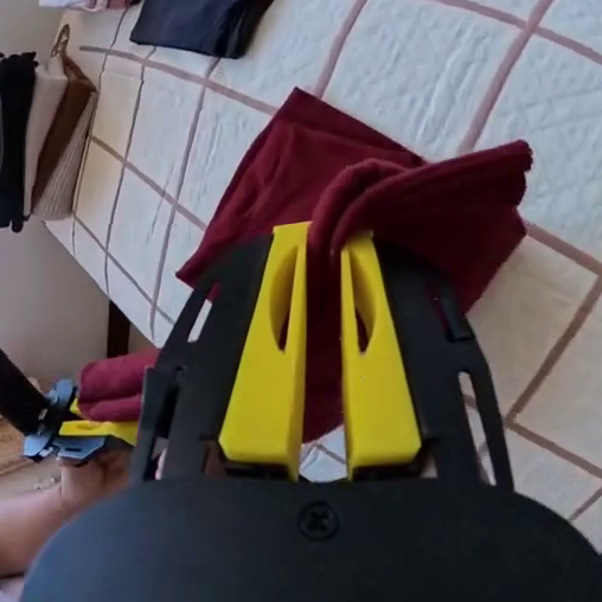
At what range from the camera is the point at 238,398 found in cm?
7.1

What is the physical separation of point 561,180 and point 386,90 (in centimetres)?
18.8

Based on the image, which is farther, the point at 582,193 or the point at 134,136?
the point at 134,136

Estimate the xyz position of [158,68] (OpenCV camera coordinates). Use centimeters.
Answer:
(-24.2, -37.0, 42.9)

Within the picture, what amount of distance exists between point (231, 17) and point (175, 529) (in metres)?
0.475

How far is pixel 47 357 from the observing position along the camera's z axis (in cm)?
136.5

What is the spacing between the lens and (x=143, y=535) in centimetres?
4.6

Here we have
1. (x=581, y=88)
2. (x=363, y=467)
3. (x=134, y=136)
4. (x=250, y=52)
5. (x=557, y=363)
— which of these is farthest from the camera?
(x=134, y=136)

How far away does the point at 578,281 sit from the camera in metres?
0.232

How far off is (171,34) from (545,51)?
49.6cm

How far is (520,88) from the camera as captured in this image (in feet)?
0.703

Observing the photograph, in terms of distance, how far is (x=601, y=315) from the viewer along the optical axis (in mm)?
226

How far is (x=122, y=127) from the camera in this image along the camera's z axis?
0.510m

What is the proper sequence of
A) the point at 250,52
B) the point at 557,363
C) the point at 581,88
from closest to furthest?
the point at 581,88, the point at 557,363, the point at 250,52

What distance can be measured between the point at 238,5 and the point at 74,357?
5.825ft

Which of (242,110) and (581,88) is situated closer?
(581,88)

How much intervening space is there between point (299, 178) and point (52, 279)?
1379 mm

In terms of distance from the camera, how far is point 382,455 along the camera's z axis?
62mm

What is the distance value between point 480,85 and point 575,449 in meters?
0.386

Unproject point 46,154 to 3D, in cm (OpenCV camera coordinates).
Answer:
(-57.5, -30.8, 56.9)

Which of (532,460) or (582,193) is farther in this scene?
(532,460)

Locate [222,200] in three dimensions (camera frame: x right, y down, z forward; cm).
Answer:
(-9.9, -12.2, 39.1)

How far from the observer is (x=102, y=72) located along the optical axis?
1.707ft
